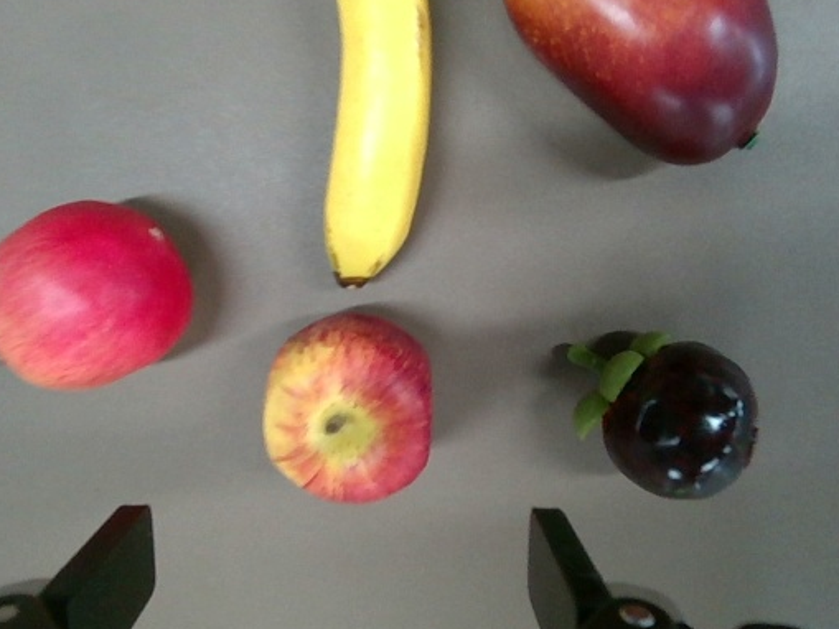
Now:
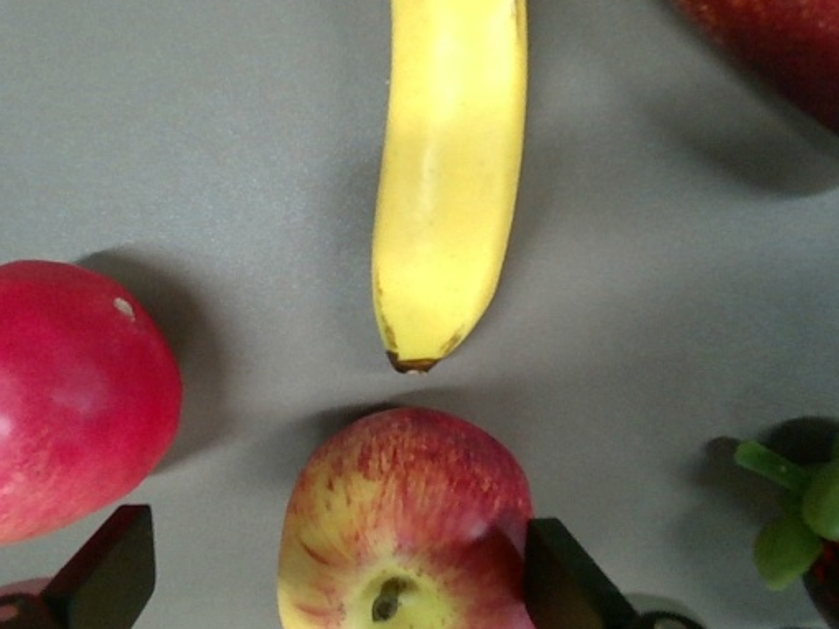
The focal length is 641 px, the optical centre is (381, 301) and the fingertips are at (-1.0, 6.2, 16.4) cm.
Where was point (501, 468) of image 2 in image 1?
[412, 347]
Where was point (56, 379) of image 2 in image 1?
[115, 275]
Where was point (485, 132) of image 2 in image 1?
[399, 128]
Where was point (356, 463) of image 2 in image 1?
[318, 338]
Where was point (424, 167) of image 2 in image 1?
[360, 148]
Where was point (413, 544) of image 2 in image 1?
[352, 386]
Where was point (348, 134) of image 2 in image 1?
[314, 122]
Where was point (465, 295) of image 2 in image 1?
[384, 234]
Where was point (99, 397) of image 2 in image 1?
[142, 289]
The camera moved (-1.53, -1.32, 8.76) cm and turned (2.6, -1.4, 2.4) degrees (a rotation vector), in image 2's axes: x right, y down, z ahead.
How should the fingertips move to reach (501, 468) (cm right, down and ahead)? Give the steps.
Same point in image 1: (412, 347)
Lens distortion: small
With the camera's turn undone = (412, 347) rotated by (-2.6, 1.4, -2.4) degrees = (430, 375)
Shift in y = 375 - 468 = -93 px
Pixels from centre = 375 - 301 = 74 px
Depth = (focal length × move down - pixels from centre × move ahead) / shift = (641 × (-1.32) - 74 × 8.76) / (-93) = (-846.12 - 648.24) / (-93) = -1494.36 / (-93) = 16.1 cm
Right of the camera = (x - centre x) × depth / focal length = (501 - 381) × 16.1 / 641 = 3.0 cm
Down from the camera = (y - centre y) × depth / focal length = (468 - 301) × 16.1 / 641 = 4.2 cm
Offset = (right, down, depth) - fingertips = (3.0, 4.2, 16.1) - (-1.0, 6.2, 16.4) = (4.0, -2.0, -0.3) cm
Is that point where the fingertips would close? no
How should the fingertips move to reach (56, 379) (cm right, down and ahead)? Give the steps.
Same point in image 1: (115, 275)
Lens distortion: small
With the camera's turn undone = (115, 275) rotated by (-2.6, 1.4, -2.4) degrees = (133, 315)
Shift in x = 133 - 56 = 77 px
Pixels from centre = 133 - 381 = -248 px
Depth = (focal length × move right - pixels from centre × move ahead) / shift = (641 × (-1.53) - (-248) × 8.76) / 77 = (-980.73 - (-2172.48)) / 77 = 1191.75 / 77 = 15.5 cm
Right of the camera = (x - centre x) × depth / focal length = (56 - 381) × 15.5 / 641 = -7.9 cm
Down from the camera = (y - centre y) × depth / focal length = (379 - 301) × 15.5 / 641 = 1.9 cm
Offset = (right, down, depth) - fingertips = (-7.9, 1.9, 15.5) - (-1.0, 6.2, 16.4) = (-6.9, -4.3, -0.9) cm
Is that point where the fingertips would close? no
